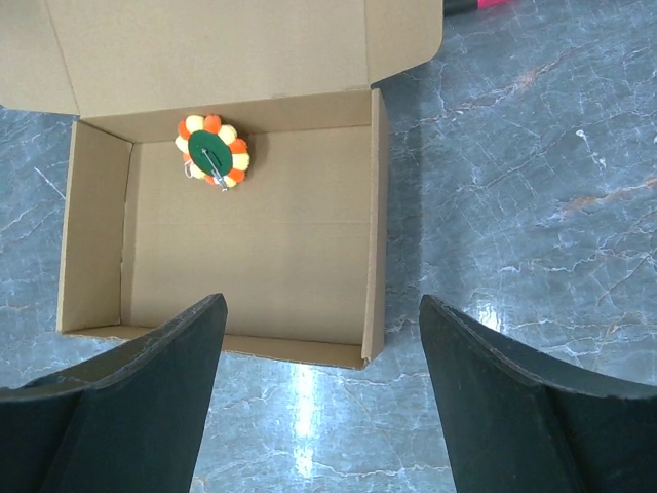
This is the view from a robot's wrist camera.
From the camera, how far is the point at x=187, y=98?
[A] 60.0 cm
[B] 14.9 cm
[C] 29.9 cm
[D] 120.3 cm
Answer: C
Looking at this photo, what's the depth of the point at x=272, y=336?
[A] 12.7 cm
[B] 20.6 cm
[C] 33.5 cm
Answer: C
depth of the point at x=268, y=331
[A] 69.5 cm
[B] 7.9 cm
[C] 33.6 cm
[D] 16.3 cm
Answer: C
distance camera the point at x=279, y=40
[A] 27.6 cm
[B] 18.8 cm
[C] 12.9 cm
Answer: A
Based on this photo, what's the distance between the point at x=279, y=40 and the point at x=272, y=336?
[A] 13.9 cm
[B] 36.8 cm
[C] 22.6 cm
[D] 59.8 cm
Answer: C
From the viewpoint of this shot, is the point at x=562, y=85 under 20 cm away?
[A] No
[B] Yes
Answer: A
